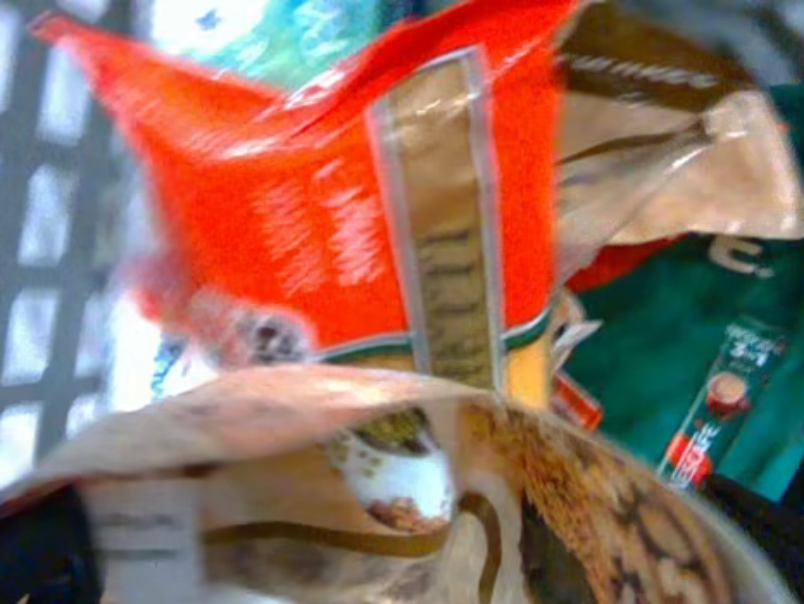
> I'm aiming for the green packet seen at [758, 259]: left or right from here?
right
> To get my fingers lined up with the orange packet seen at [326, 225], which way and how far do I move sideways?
left 16 millimetres
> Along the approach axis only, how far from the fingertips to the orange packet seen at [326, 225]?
roughly 37 millimetres
